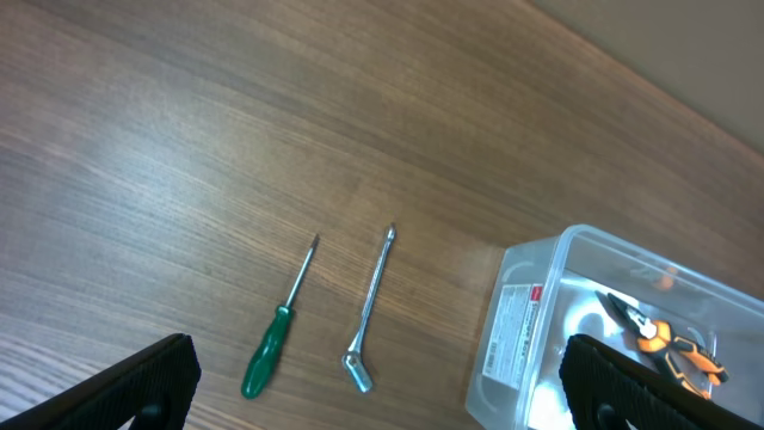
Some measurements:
Input: Question for the scene: gripper goes 40 cm ahead in its facing direction — is the white label still beyond it?
Options: No | Yes
Output: No
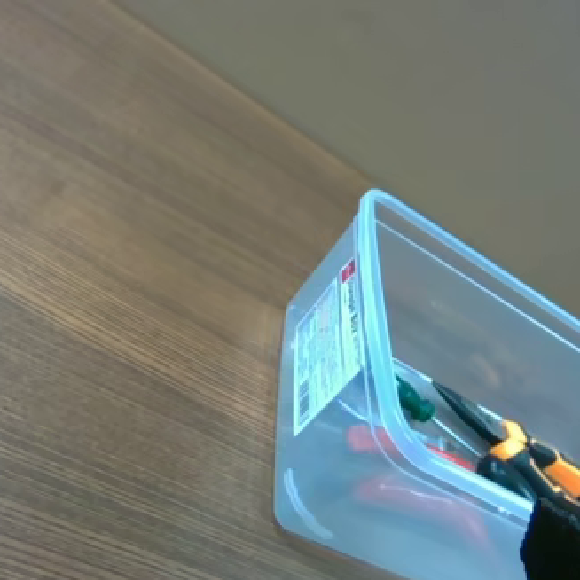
Input: Question for the scene: gripper goes 50 cm ahead in its facing direction — is the container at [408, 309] still beyond it?
Options: No | Yes
Output: No
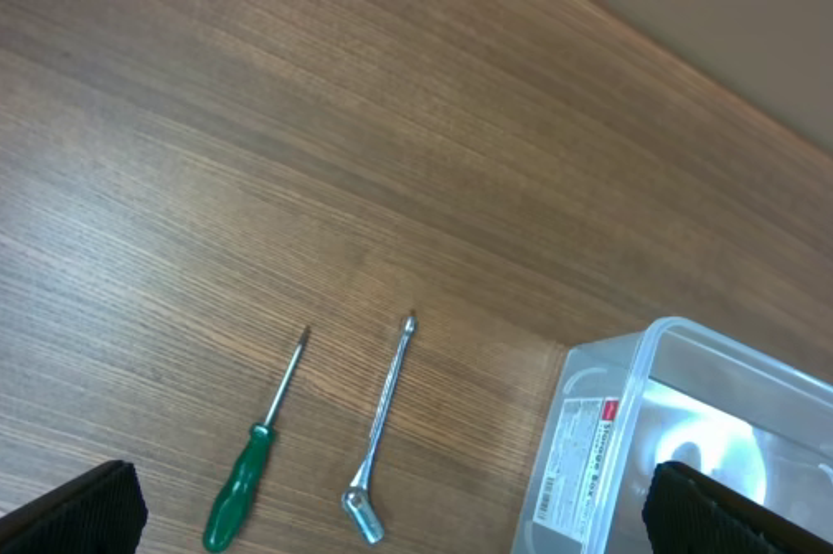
Input: Question for the scene: gripper goes 47 cm ahead in its facing direction — is the container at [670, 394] still beyond it?
Options: Yes | No
Output: No
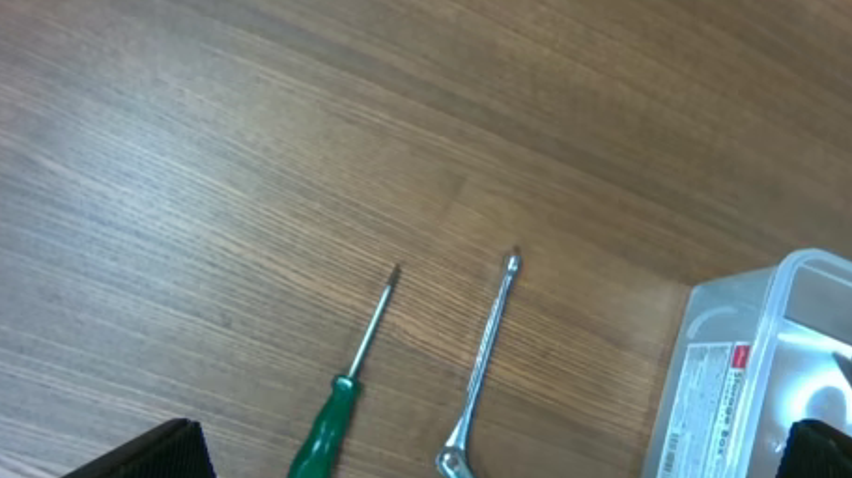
Input: Question for the scene: gripper goes 8 cm ahead in its facing direction — is the screwdriver still beyond it?
Options: No | Yes
Output: Yes
